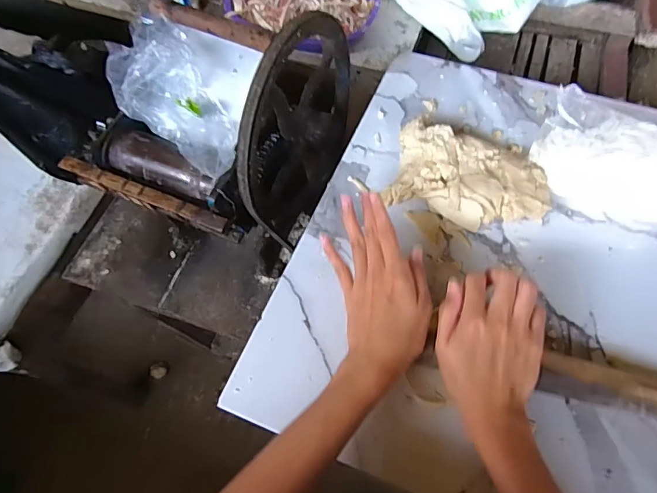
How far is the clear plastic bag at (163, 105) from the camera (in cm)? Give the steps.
Edge pixels: (109, 48), (234, 142)
Physical span ≈ 18.4 cm
Apparent span = √((234 − 109)² + (142 − 48)²) = 156 px
Focal length ≈ 440 px
Depth = focal length × physical span / apparent span = 440 × 18.4 / 156 = 51.9 cm
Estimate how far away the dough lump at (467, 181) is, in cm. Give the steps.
Edge pixels: (399, 157), (552, 207)
Physical span ≈ 17.4 cm
Apparent span = √((552 − 399)² + (207 − 157)²) = 161 px
Depth = focal length × physical span / apparent span = 440 × 17.4 / 161 = 47.6 cm
